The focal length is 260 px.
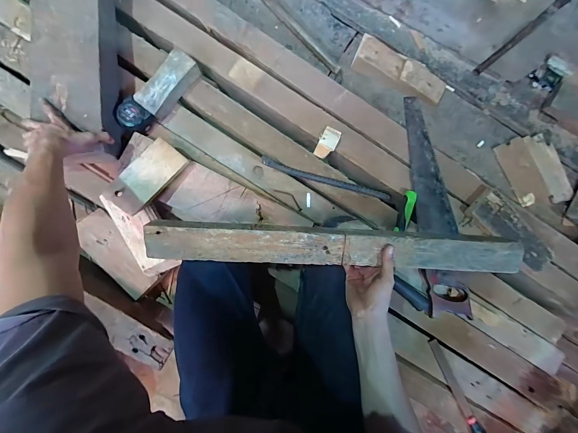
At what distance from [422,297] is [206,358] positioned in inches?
19.69

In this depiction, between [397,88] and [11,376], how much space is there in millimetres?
959

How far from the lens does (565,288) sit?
0.646 m

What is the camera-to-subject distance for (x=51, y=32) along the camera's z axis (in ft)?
1.858

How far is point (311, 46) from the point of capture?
775 millimetres

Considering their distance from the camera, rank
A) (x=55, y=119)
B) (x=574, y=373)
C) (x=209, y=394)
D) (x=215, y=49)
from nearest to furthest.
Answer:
(x=209, y=394) → (x=55, y=119) → (x=215, y=49) → (x=574, y=373)

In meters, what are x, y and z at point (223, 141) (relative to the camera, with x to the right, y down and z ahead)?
(-0.167, -0.191, 0.665)

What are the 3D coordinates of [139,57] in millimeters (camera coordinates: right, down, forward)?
(-380, -405, 664)

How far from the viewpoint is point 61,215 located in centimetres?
36.6

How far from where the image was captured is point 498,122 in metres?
0.814

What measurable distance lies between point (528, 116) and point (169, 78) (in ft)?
3.427

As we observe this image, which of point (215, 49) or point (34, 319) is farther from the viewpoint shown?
point (215, 49)

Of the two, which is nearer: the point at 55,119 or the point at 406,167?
the point at 55,119

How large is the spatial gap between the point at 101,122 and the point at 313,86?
0.497m

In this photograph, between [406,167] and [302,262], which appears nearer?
[302,262]

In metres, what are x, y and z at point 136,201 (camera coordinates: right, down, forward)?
(-0.326, -0.033, 0.559)

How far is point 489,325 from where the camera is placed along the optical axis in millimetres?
647

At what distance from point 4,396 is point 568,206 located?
116.6 cm

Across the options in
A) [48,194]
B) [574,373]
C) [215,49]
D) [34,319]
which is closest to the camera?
[34,319]

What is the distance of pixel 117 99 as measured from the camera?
620 mm

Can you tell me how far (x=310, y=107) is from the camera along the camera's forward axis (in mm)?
662

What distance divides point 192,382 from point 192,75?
2.154ft

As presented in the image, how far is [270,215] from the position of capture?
0.629 m
